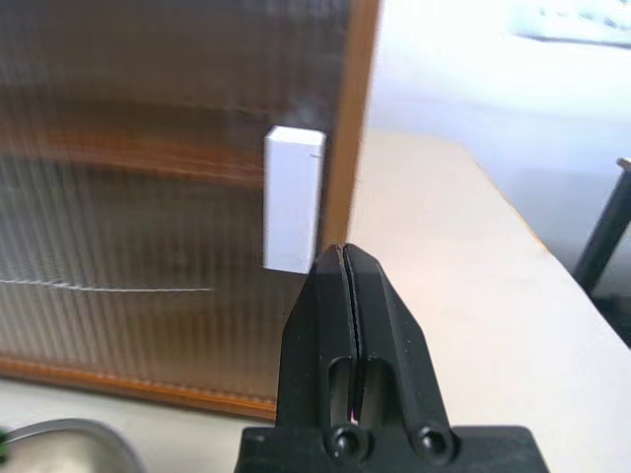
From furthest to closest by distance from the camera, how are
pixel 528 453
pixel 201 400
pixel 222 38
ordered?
pixel 201 400 → pixel 222 38 → pixel 528 453

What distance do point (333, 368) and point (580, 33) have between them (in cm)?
105.3

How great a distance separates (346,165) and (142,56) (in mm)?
84

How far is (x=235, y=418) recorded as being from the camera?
9.41 inches

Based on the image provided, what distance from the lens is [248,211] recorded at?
16.4cm

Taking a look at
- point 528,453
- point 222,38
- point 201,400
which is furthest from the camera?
point 201,400

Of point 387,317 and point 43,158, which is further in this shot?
point 43,158

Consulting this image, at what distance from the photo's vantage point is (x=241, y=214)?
0.165 metres

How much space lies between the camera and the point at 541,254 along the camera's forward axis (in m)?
0.450

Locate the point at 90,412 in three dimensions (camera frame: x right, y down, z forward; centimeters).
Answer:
(-13.4, 10.8, 23.5)

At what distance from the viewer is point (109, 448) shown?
0.210m

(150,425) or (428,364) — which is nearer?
(428,364)

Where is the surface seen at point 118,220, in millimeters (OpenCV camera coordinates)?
(-87, -7, 175)

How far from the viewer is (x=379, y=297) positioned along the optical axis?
8.0 cm

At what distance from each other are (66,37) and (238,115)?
6.6 cm

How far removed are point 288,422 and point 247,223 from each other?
112 mm

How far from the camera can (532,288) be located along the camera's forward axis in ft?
1.271

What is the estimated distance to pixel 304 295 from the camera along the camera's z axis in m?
0.084

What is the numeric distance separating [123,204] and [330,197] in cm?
9.2

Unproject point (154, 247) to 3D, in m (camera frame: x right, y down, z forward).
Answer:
(-0.072, 0.006, 0.181)

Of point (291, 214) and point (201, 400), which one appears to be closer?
point (291, 214)

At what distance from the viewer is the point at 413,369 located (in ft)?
0.223

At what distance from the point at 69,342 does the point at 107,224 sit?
92 millimetres
